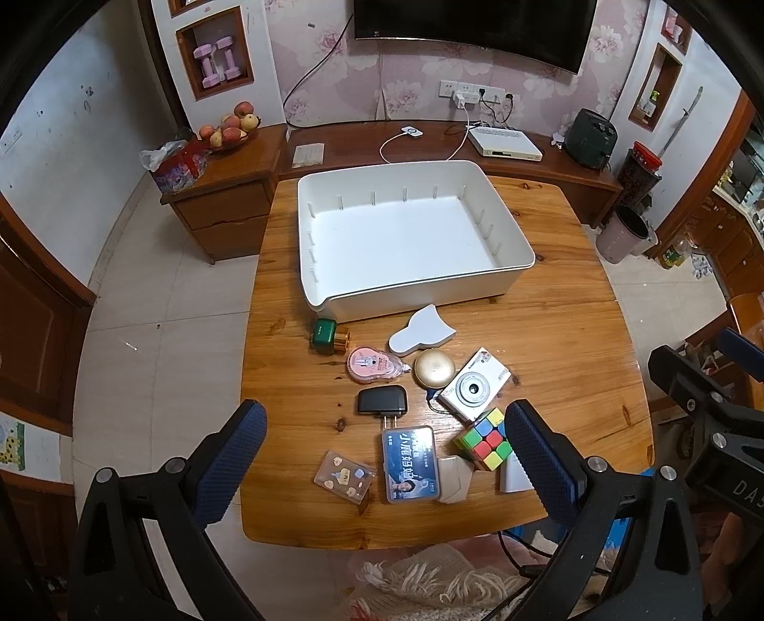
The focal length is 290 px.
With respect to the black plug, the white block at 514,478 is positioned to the right in the frame.
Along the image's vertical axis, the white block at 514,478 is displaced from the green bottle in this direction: down.
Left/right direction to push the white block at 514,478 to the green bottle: left.
